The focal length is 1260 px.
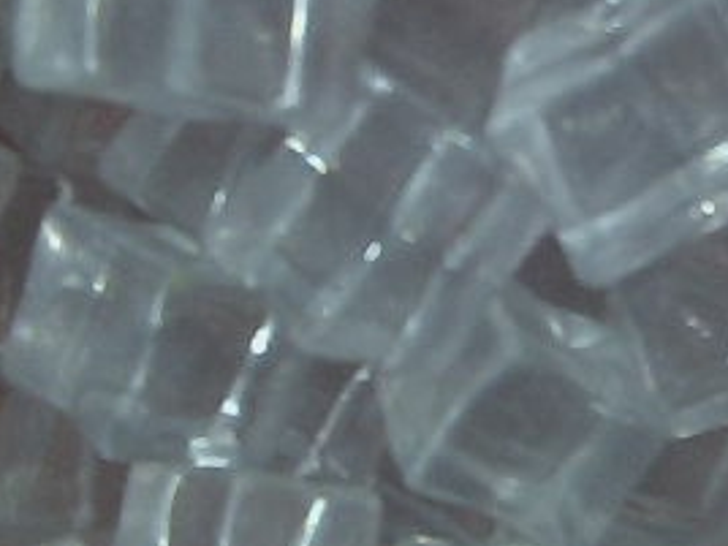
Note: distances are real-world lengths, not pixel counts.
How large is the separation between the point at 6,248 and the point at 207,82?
1.48 inches

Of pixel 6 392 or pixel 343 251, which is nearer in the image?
pixel 343 251

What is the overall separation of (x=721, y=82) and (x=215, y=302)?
0.06 meters

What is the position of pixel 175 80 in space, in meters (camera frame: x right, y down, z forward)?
(-0.016, -0.017, 0.114)

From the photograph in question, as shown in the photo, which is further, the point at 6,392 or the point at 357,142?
the point at 6,392

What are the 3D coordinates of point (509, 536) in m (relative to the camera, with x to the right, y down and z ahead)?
(0.017, 0.030, 0.145)

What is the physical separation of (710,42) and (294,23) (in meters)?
0.04

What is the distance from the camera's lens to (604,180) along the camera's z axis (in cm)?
11.7

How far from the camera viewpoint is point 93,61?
0.376ft

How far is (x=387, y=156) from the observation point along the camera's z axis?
0.402 ft

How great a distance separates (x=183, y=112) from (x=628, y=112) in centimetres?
4.1

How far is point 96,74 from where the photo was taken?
0.12 metres

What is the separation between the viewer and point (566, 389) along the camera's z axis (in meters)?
0.13

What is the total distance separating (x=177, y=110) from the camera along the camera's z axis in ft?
0.39

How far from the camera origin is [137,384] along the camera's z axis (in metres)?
0.14

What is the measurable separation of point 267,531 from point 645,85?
2.61 inches

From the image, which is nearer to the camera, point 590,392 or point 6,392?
point 590,392

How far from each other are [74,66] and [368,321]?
3.7 cm

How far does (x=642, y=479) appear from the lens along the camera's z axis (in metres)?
0.15

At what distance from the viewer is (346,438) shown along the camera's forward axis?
0.15 meters

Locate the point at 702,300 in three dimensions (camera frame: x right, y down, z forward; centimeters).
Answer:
(3.5, 0.3, 12.9)
